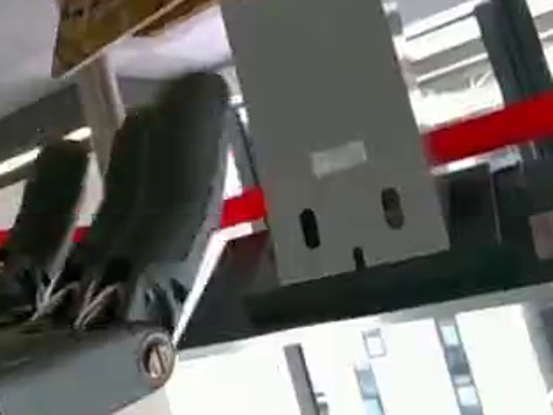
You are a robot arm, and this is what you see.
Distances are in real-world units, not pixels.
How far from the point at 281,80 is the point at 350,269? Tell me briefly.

I get 259 millimeters.

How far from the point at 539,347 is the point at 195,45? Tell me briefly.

I get 2053 millimeters.

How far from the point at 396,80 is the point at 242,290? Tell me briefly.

I get 341 millimeters.

